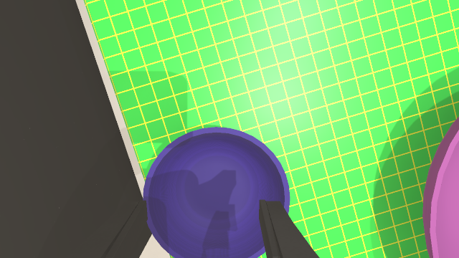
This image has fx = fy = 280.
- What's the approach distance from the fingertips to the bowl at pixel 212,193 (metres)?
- 0.061 metres forward.
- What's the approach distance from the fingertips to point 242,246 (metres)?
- 0.043 metres forward.
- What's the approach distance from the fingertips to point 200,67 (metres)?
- 0.078 metres forward.
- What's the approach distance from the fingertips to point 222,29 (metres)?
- 0.081 metres forward.
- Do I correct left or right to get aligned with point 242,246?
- right
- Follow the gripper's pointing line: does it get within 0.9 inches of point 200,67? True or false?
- false
